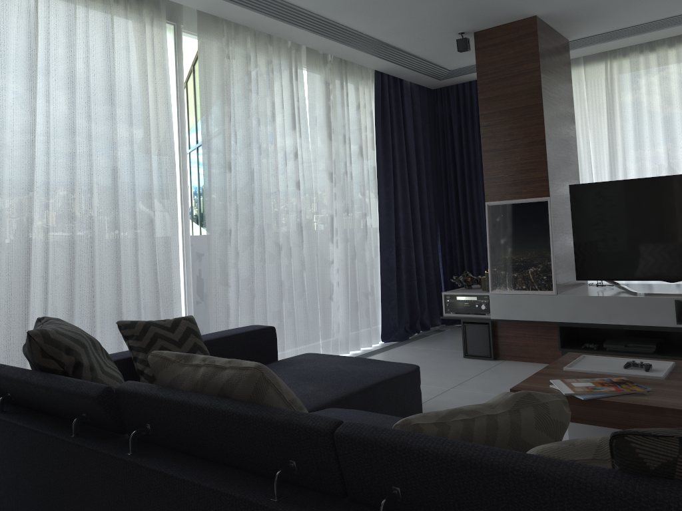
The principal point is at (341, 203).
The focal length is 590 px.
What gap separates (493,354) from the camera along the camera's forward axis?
4456 mm

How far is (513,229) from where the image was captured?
173 inches

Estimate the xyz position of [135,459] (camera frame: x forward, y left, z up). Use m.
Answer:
(1.57, 0.55, -0.68)

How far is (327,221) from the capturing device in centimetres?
486

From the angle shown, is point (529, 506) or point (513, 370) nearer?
point (529, 506)

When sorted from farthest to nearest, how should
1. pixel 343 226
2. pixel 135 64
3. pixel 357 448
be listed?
pixel 343 226 > pixel 135 64 > pixel 357 448

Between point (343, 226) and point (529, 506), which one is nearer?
point (529, 506)

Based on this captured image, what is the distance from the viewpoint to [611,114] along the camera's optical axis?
537cm

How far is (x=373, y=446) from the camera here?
45.9 inches

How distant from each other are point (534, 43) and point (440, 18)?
0.72 meters

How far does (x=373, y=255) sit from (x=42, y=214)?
298 centimetres

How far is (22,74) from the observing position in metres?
3.06

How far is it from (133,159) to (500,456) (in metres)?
3.01

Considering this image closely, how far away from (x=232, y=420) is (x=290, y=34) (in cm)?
353

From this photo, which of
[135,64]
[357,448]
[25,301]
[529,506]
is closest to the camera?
[529,506]

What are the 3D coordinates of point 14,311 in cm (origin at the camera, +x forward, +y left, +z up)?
(295, 164, -55)

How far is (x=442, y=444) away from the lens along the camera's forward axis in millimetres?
1100

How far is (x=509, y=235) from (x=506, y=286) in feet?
1.26

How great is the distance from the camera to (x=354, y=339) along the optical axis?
5.06 m

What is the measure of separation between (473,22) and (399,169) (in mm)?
1786

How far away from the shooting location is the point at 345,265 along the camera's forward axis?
16.5ft

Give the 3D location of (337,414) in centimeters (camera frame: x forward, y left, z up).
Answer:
(233, 1, -84)

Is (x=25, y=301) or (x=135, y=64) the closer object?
(x=25, y=301)
